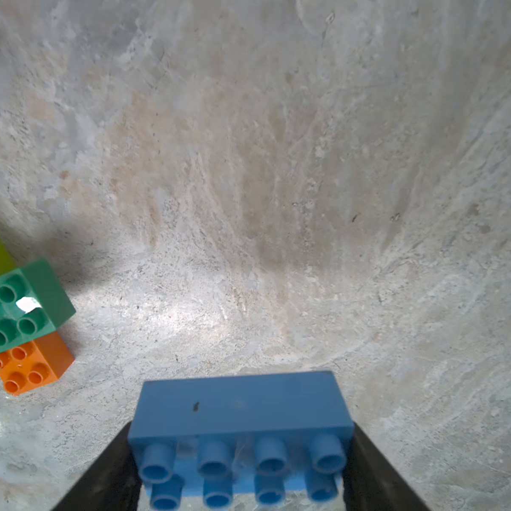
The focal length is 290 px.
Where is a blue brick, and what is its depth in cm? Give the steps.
Position in the image: (229, 435)
Opposite edges: (132, 447), (352, 435)
Span in pixels = sqrt((352 - 132)**2 + (447 - 435)**2) = 220 px
Real span ~ 6.1 cm
Depth = focal length * real span / span in pixels = 290 * 6.1 / 220 = 8.0 cm
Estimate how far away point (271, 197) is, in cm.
15.7
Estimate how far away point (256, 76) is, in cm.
14.1
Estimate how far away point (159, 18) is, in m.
0.14
